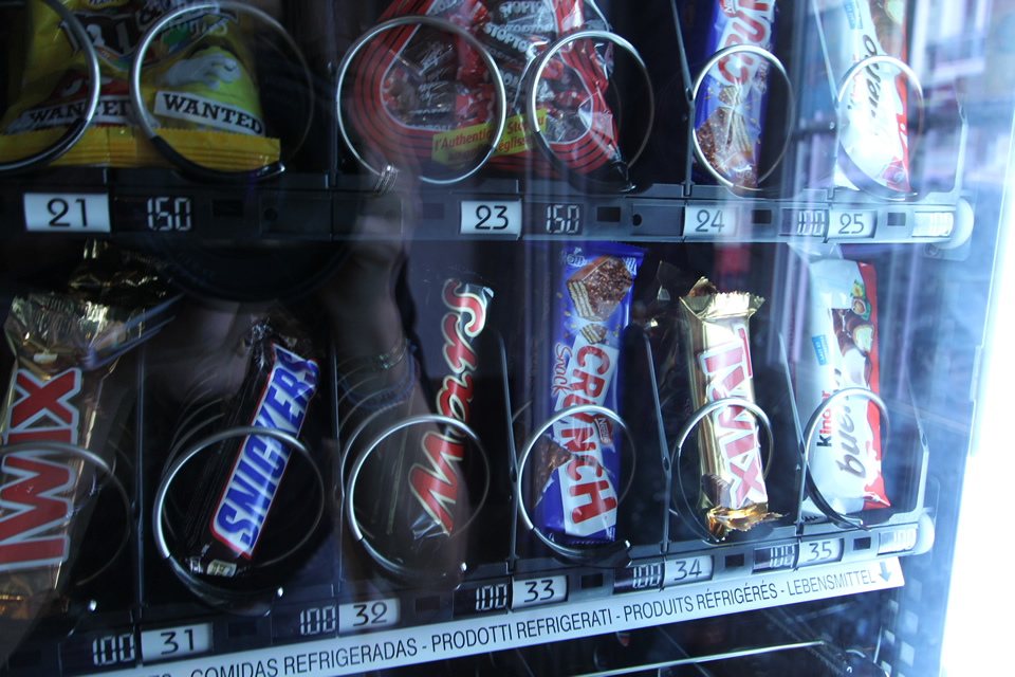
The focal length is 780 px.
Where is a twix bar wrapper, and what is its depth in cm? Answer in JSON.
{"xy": [726, 423], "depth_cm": 40.7}
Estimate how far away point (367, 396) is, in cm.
37.6
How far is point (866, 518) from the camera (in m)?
0.436
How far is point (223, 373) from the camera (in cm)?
36.6
